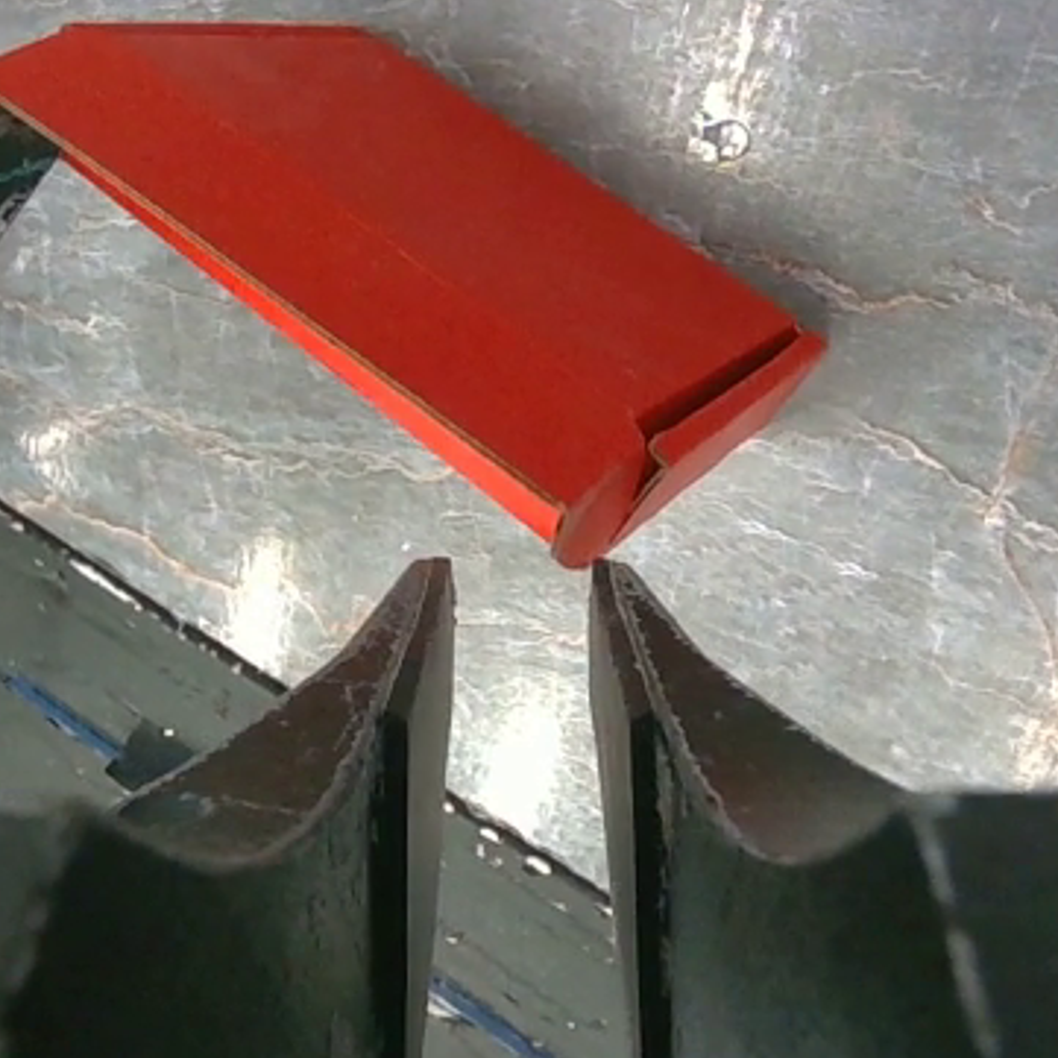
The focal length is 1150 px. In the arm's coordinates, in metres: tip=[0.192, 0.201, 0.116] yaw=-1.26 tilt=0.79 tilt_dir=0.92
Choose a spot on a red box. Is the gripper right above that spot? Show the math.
Red box: at (555, 341)
Spot straight below the gripper: (602, 528)
Gap right in the image ≈ -0.012 m
Gap up in the image ≈ 0.026 m
Image right, in the arm's axes = (cos(yaw), sin(yaw)) = (cos(-1.26), sin(-1.26)) = (0.306, -0.952)
Image up, in the arm's axes = (-sin(yaw), cos(yaw)) = (0.952, 0.306)
Move = gap right × image right + gap up × image up = -0.012 × (0.306, -0.952) + 0.026 × (0.952, 0.306) = (0.021, 0.019) m
New position = tip + move = (0.192, 0.201) + (0.021, 0.019) = (0.213, 0.220) m
Length of the move = √(0.021² + 0.019²) = 0.028 m
Lined up (within 0.02 m)? 0.028 ≥ 0.02, so no
